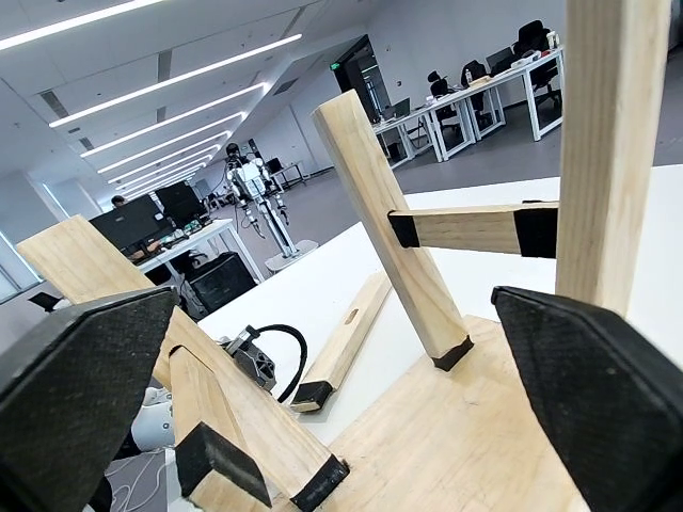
is point (139, 281) more distant from the lens than point (391, 370)
Yes or no?
Answer:
No.
Could you estimate how far point (513, 218) is from the camera?
Answer:
Its depth is about 167 millimetres.
What's the range from the camera to point (143, 352)?
Answer:
Looks like 82 millimetres.
